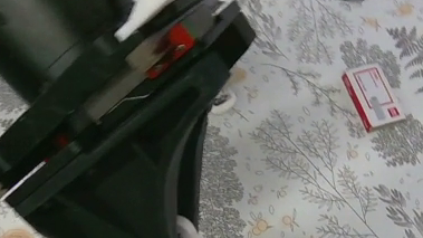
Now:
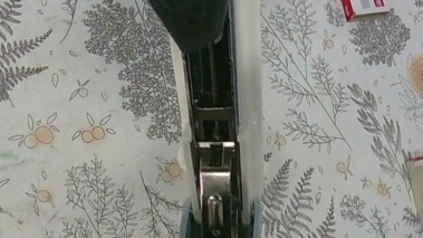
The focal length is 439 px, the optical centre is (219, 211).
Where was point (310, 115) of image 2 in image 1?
[341, 218]
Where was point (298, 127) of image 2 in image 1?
[330, 230]
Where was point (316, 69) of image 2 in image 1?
[342, 177]
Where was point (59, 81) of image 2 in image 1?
hidden
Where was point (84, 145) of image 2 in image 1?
out of view
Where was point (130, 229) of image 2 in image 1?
out of view
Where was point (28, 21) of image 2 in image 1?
hidden
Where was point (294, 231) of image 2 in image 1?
out of view
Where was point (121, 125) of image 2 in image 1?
out of view
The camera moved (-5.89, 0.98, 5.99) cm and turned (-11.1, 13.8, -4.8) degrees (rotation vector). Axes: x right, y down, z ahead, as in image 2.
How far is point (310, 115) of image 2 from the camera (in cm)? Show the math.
Same point in image 1: (341, 218)
Lens distortion: small
Corrected for the turn = (341, 218) rotated by (11.1, -13.8, 4.8) degrees = (236, 139)
Shift in x = 236 - 310 = -74 px
Pixels from centre = 236 - 219 = 17 px
Depth = (focal length * move right - pixels from centre * move ahead) / shift = (439 * (-5.89) - 17 * 5.99) / (-74) = (-2585.71 - 101.83) / (-74) = -2687.54 / (-74) = 36.3 cm
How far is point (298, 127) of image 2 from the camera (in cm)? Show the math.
Same point in image 1: (330, 230)
Lens distortion: small
Corrected for the turn = (330, 230) rotated by (11.1, -13.8, 4.8) degrees = (224, 150)
Shift in x = 224 - 298 = -74 px
Pixels from centre = 224 - 219 = 5 px
Depth = (focal length * move right - pixels from centre * move ahead) / shift = (439 * (-5.89) - 5 * 5.99) / (-74) = (-2585.71 - 29.95) / (-74) = -2615.66 / (-74) = 35.3 cm
